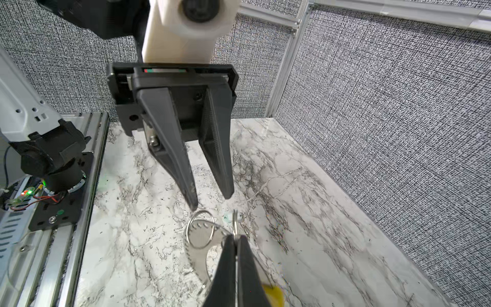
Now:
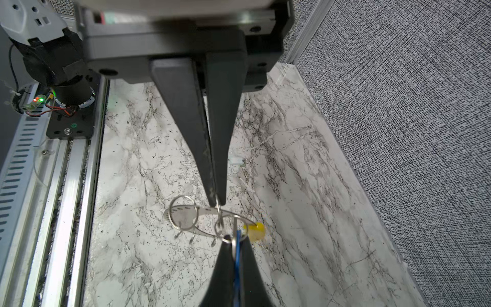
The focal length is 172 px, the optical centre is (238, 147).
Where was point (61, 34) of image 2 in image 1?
[57, 124]
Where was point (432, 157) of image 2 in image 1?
[423, 173]
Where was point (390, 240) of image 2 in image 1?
[425, 277]
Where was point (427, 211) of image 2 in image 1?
[447, 232]
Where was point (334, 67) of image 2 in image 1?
[307, 113]
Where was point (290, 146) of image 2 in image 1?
[286, 191]
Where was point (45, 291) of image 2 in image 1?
out of view
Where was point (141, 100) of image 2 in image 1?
[132, 174]
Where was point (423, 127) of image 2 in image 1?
[402, 146]
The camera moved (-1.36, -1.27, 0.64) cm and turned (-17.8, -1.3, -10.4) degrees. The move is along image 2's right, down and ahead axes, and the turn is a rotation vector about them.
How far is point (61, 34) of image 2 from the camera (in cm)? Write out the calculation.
Same point in image 1: (57, 124)
Lens distortion: small, but non-square pixels can throw off triangulation
Estimated depth ≈ 27.1 cm
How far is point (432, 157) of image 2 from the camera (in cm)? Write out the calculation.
Same point in image 1: (423, 173)
Lens distortion: small
With the camera's turn undone = (423, 173) rotated by (17.8, 1.3, 10.4) degrees = (423, 153)
Shift in x = 423 - 432 = -9 px, too small to triangulate
Estimated depth ≈ 44.2 cm
